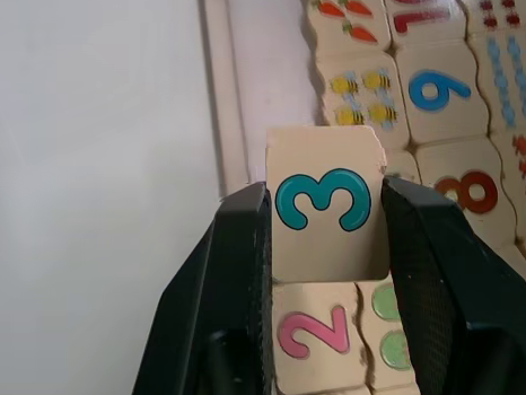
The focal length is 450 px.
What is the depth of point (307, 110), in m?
0.156
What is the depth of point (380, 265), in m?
0.094
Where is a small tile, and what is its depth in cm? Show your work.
Position in the image: (446, 107)
Endpoints: (434, 45), (452, 137)
Size in pixels = sqrt((452 - 434)^2 + (137 - 45)^2) = 94 px
True size ≈ 3.4 cm
Distance = focal length * true size / size in pixels = 450 * 3.4 / 94 = 16.3 cm
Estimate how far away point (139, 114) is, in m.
0.159
